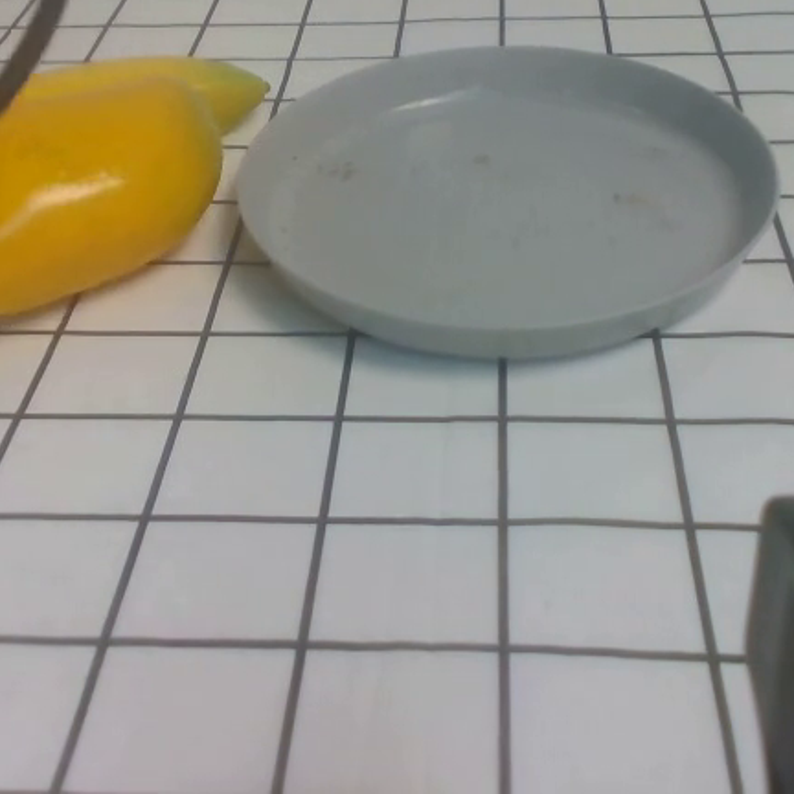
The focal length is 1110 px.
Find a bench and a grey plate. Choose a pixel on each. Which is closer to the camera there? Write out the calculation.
Bench: at (388, 555), depth ≈ 29.5 cm
Grey plate: at (506, 335), depth ≈ 33.9 cm
Compare the depths: 29.5 < 33.9
Closer to the camera: bench
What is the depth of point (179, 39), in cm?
55.3
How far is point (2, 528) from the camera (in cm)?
30.9
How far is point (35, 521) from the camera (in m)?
0.311
